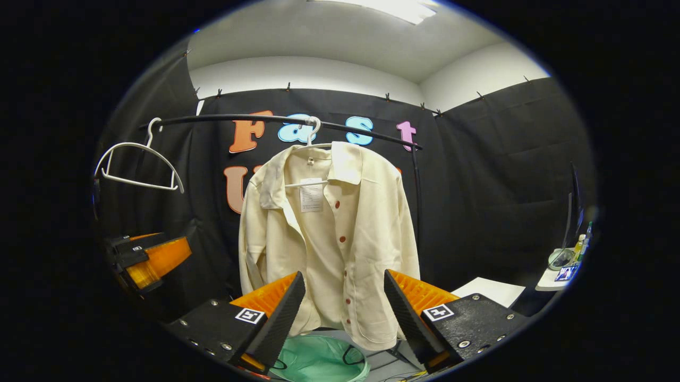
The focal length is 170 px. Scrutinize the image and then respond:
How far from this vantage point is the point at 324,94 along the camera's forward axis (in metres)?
1.059

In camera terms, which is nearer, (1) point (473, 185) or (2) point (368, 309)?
(2) point (368, 309)

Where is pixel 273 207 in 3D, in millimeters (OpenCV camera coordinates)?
(-163, 35, 386)

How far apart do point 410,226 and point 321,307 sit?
39.4 centimetres

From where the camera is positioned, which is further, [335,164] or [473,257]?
[473,257]

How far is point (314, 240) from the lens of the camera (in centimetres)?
42.7

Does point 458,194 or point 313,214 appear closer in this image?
point 313,214

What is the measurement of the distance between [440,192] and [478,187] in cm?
34.9

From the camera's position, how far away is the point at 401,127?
1.173 m

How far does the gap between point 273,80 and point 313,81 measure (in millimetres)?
441

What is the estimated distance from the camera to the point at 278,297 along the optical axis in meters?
0.101

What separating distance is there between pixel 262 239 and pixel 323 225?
0.563ft

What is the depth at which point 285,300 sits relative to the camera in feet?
0.313

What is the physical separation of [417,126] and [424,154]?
0.951 ft

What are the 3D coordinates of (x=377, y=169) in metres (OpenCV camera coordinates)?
(0.079, -0.062, 0.356)

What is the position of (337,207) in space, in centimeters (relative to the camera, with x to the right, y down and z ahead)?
(-0.8, 2.9, 35.8)

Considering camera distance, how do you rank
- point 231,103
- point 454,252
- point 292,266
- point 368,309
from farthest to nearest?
point 454,252 > point 231,103 > point 292,266 > point 368,309

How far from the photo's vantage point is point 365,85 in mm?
1632

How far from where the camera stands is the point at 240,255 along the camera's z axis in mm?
391

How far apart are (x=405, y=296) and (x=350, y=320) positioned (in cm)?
36.9

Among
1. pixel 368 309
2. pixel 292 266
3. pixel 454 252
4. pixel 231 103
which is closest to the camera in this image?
pixel 368 309

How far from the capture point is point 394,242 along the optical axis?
0.325 meters

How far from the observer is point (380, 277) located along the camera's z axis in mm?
302
